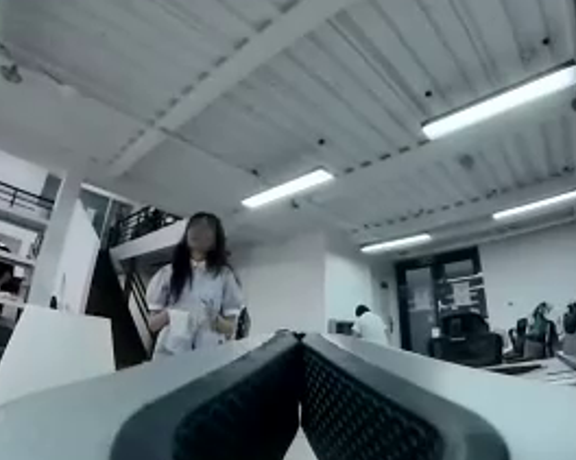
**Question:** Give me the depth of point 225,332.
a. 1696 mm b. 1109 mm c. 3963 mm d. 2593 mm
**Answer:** a

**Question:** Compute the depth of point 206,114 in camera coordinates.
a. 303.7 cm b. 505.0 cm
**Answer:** a

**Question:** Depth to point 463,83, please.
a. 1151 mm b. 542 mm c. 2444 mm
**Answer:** c

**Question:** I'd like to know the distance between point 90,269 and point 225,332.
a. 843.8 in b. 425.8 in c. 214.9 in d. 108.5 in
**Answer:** c

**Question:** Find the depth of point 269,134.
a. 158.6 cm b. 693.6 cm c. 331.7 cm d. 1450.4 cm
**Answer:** c

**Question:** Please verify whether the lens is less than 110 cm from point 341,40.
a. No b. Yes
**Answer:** a

